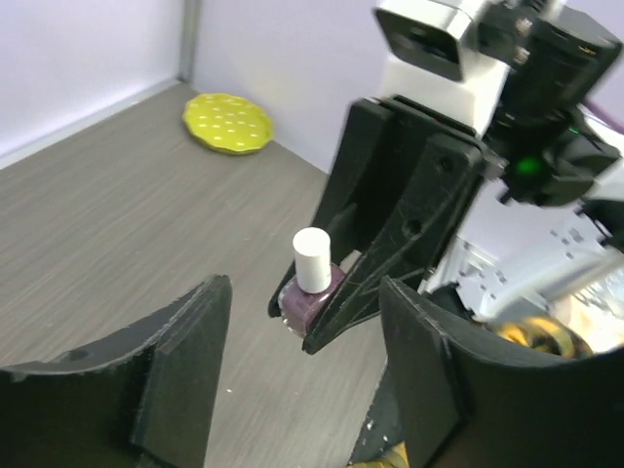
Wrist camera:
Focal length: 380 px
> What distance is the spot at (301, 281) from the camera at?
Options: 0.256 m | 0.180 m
0.180 m
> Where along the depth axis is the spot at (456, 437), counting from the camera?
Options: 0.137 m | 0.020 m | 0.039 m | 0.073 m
0.073 m
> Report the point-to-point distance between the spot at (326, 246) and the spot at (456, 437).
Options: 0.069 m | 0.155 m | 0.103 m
0.103 m
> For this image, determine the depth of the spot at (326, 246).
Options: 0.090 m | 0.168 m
0.168 m
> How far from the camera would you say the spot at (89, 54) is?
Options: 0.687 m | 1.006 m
0.687 m
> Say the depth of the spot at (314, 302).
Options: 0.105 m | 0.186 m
0.186 m
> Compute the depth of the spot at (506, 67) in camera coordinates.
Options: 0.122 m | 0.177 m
0.177 m
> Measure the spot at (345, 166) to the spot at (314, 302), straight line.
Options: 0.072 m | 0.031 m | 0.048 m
0.072 m
